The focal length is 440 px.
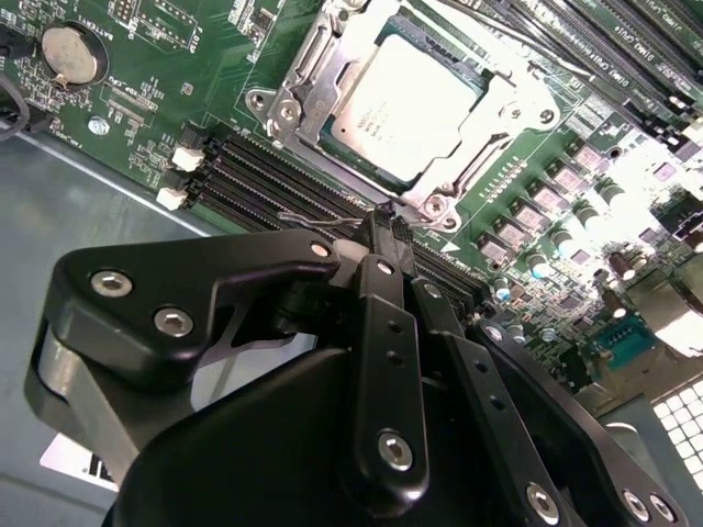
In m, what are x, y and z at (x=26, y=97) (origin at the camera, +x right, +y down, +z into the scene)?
(-0.132, -0.067, 0.175)

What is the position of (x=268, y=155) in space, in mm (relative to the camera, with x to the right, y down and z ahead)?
(-33, -43, 178)

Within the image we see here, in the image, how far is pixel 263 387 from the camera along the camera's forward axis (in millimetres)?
74

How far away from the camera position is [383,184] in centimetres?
18.0

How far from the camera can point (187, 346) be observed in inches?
2.68

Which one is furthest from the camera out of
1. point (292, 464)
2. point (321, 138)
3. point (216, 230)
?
point (216, 230)

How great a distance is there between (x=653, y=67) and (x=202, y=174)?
0.556ft

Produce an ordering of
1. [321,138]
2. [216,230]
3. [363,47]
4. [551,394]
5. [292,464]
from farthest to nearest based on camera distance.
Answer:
1. [216,230]
2. [321,138]
3. [363,47]
4. [551,394]
5. [292,464]

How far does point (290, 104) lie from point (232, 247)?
85mm

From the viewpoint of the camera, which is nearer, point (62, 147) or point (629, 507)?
point (629, 507)

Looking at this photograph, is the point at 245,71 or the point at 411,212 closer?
the point at 245,71

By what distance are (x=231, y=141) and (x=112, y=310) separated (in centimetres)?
12.2

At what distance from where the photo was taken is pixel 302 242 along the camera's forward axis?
0.111m

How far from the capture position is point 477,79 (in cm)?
15.3

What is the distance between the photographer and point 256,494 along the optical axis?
0.057 meters

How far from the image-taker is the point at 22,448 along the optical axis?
10.7 centimetres

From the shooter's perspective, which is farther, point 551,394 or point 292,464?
point 551,394

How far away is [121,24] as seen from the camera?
156 millimetres

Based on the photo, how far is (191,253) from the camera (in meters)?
0.088

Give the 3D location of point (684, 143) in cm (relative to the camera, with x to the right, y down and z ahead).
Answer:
(11.2, -4.0, 14.4)

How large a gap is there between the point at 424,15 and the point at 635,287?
153 millimetres

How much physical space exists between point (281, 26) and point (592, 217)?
14.0 centimetres
